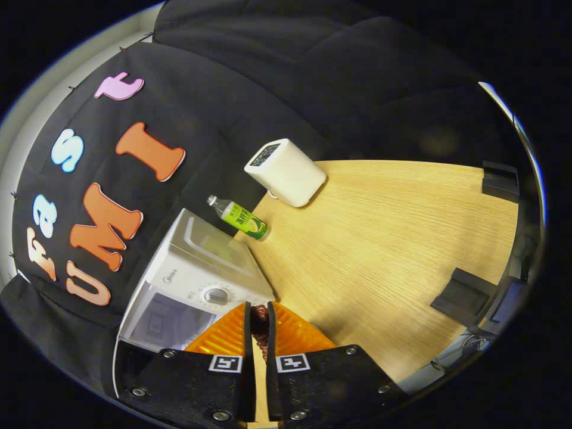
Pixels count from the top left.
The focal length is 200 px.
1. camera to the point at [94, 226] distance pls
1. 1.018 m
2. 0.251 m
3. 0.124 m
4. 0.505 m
4.
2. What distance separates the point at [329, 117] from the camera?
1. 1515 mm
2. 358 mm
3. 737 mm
3.
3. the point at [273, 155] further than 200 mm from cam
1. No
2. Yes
2.
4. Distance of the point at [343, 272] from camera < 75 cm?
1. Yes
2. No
1.
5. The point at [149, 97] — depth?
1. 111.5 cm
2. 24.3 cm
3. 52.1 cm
3.
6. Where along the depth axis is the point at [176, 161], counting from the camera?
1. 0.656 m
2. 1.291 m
1.
